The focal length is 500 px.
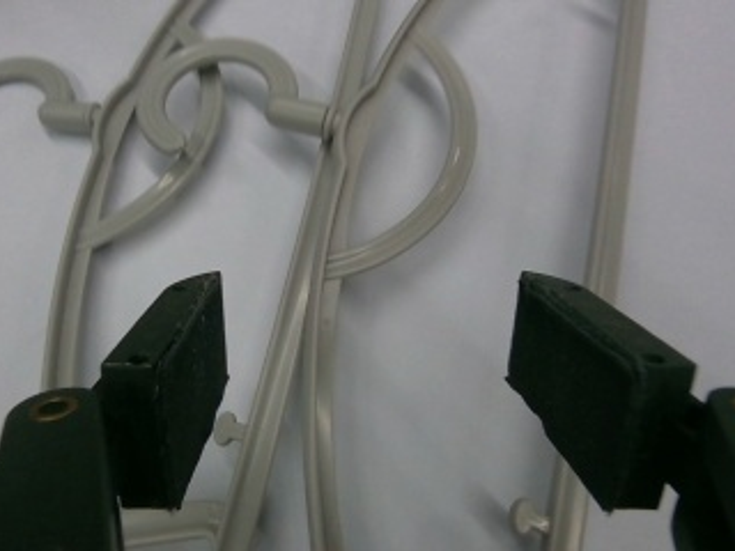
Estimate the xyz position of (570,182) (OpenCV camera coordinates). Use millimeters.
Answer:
(79, -37, 204)

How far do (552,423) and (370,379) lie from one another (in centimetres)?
8.4

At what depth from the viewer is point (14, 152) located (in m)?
0.200

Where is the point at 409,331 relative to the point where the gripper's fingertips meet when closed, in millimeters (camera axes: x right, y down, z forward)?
(15, 11, 63)

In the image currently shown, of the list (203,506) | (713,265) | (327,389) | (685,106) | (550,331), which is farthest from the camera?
(685,106)

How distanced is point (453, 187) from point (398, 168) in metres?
0.030

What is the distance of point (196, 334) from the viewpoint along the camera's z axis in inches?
3.20

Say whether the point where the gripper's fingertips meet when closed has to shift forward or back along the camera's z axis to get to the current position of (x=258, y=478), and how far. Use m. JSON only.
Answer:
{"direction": "forward", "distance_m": 0.027}

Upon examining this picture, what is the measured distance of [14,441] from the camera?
5.7cm

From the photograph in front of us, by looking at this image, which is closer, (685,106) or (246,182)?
(246,182)

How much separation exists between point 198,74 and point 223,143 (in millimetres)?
34

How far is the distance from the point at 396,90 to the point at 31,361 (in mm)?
180

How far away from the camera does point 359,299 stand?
0.180 metres

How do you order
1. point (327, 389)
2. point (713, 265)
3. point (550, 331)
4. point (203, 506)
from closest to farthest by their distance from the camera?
point (550, 331), point (203, 506), point (327, 389), point (713, 265)

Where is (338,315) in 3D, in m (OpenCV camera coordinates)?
(-0.011, 0.014, 0.177)

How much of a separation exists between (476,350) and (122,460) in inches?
5.06

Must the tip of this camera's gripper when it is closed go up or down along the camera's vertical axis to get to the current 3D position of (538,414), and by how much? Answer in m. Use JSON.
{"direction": "down", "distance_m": 0.017}

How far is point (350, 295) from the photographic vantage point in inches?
7.10

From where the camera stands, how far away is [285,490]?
0.153m

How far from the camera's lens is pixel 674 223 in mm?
197

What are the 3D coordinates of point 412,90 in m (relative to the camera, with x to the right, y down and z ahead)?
(0.019, -0.081, 0.220)

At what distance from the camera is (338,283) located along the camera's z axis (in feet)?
0.566

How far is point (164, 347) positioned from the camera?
7.0 centimetres

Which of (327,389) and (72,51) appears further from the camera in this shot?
(72,51)

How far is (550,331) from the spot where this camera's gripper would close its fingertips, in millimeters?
39

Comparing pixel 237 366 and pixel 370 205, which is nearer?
pixel 237 366

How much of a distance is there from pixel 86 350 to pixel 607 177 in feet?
0.660
